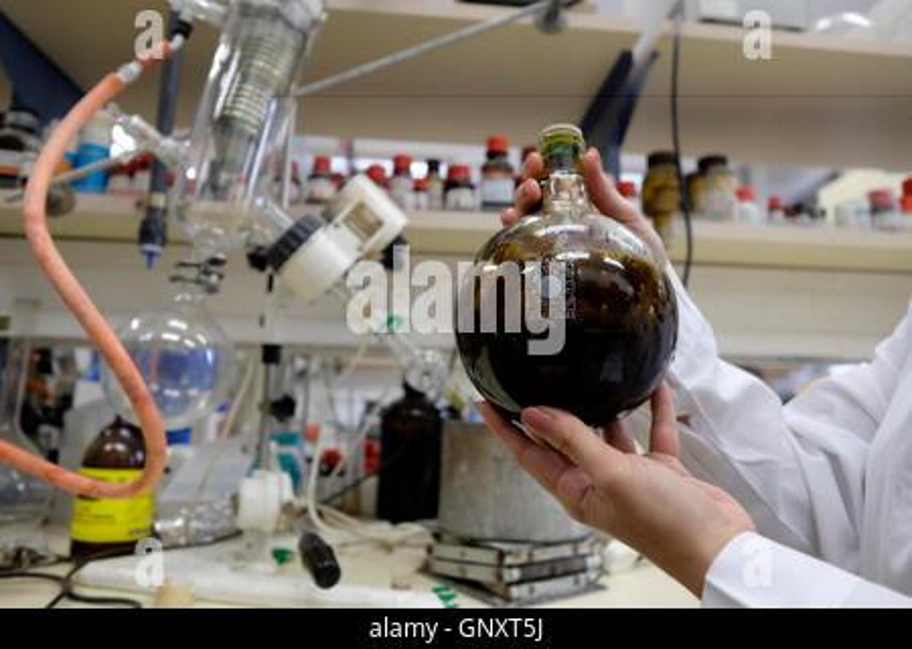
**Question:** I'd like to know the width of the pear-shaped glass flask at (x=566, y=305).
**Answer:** 14.4 centimeters.

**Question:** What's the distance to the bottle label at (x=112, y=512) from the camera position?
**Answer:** 80.3 centimeters.

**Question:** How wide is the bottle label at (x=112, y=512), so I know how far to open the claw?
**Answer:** 10.1 centimeters.

